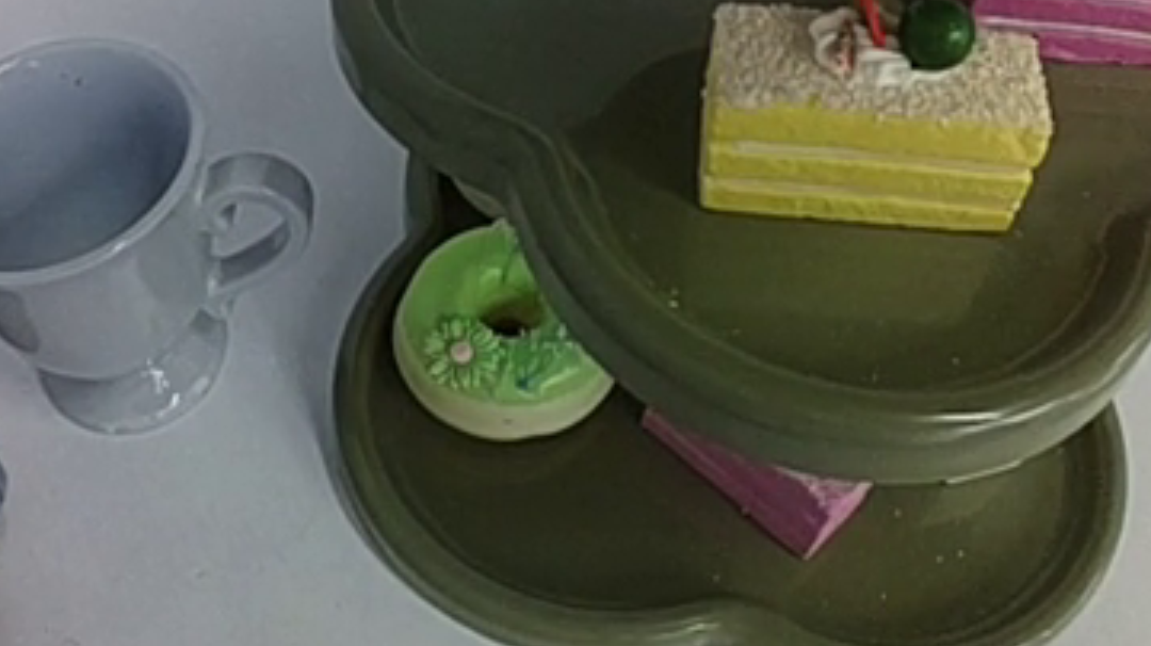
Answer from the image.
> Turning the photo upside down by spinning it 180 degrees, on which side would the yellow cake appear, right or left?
left
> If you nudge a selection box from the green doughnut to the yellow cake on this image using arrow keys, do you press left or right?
right
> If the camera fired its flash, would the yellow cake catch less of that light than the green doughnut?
no
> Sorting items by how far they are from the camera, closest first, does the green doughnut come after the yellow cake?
yes
